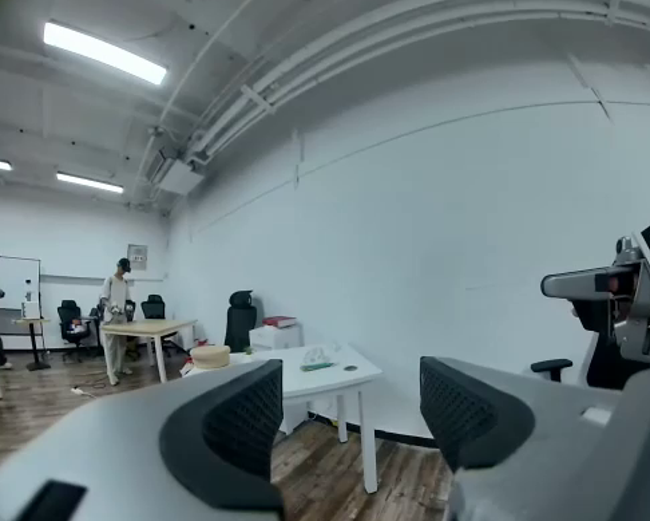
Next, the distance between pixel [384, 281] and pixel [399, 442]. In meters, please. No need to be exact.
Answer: 1.2 m.
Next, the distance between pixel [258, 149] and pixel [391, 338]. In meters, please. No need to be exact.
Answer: 2.5 m.
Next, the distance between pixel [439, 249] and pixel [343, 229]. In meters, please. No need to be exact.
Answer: 0.7 m.
